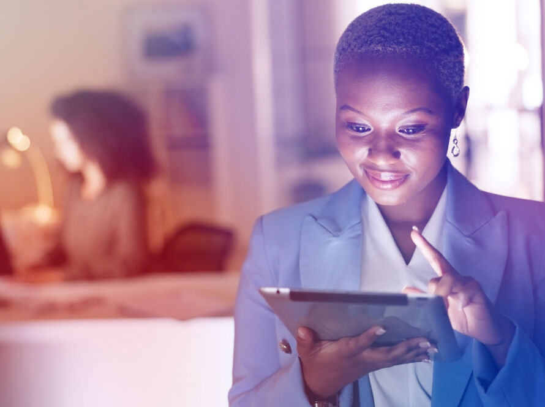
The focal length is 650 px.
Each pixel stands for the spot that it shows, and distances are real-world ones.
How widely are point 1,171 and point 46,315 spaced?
0.81 metres

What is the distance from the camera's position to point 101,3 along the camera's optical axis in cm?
299

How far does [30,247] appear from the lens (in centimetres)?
268

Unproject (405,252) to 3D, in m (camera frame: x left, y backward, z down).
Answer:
(-0.24, -1.17, 0.09)

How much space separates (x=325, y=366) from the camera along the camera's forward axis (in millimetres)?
1104

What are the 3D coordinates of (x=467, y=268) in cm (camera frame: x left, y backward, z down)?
(-34, -113, 11)

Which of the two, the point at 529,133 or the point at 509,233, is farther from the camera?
the point at 529,133

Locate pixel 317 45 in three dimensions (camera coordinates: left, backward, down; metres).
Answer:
(-0.21, -3.02, -0.73)

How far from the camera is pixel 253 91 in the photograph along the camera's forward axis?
3232mm

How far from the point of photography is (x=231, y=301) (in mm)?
1935

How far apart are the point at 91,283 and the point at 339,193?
1714mm

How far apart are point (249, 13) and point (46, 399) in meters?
2.14

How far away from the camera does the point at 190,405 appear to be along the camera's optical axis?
64.0 inches

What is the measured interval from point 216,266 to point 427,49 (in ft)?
6.61

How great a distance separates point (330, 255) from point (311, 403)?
261mm

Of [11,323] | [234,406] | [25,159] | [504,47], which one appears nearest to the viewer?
[234,406]

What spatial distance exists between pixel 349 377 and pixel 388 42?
569mm

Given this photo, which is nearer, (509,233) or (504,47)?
(509,233)

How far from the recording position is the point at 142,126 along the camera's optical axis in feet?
10.0

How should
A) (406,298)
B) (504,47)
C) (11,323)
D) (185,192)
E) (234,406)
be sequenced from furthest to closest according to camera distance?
(185,192) > (11,323) > (504,47) > (234,406) > (406,298)

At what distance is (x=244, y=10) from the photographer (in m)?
3.23

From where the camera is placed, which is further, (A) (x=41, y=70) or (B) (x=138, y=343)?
(A) (x=41, y=70)

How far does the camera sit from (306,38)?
9.96 ft
